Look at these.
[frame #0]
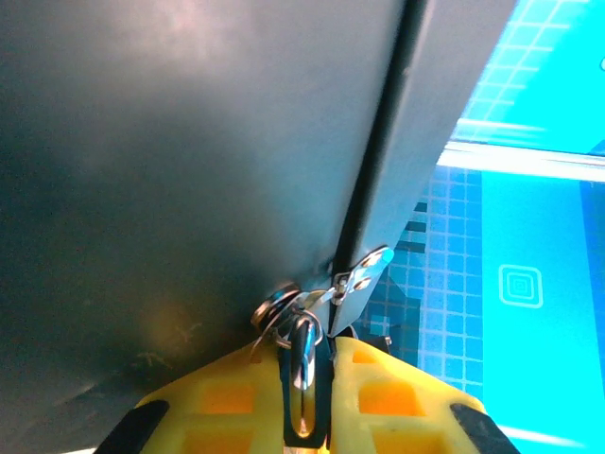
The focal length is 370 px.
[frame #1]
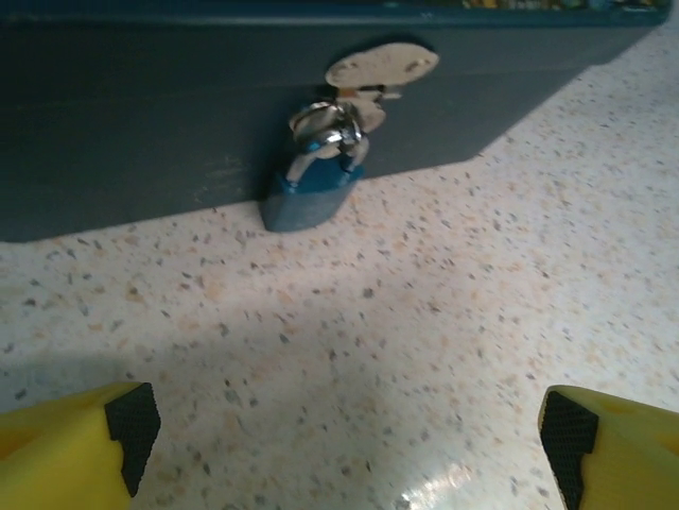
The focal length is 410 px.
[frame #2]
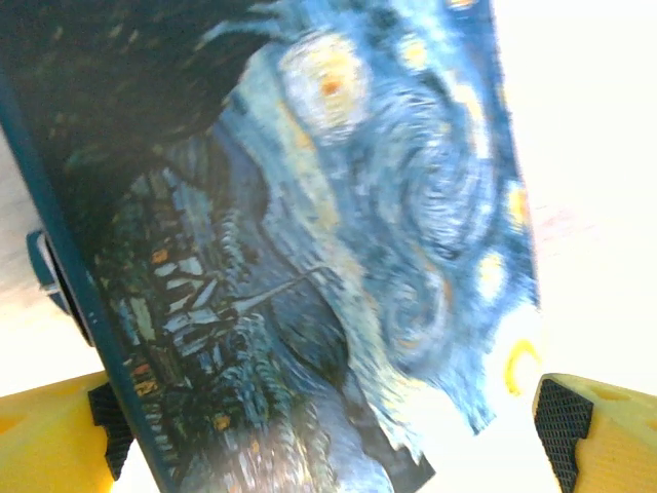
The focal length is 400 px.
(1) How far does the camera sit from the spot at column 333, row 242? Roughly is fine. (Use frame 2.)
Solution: 10 cm.
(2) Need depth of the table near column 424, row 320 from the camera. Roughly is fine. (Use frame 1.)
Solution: 14 cm.
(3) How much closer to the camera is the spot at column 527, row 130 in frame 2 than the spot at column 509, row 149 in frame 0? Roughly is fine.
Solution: 47 cm.
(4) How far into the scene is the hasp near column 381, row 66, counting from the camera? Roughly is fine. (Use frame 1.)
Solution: 7 cm.
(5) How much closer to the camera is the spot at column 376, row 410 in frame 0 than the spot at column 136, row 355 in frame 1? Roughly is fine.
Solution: 4 cm.
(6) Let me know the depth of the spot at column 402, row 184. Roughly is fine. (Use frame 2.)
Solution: 11 cm.
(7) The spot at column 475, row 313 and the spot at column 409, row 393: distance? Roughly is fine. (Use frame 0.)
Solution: 67 cm.
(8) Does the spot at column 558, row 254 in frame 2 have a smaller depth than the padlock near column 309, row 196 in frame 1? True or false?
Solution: False.
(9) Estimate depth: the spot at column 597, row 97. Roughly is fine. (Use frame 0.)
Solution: 59 cm.
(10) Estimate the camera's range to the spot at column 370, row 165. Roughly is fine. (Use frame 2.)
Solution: 10 cm.
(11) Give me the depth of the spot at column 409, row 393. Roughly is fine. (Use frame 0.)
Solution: 7 cm.
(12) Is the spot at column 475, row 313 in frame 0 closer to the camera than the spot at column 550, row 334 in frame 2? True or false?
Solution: False.
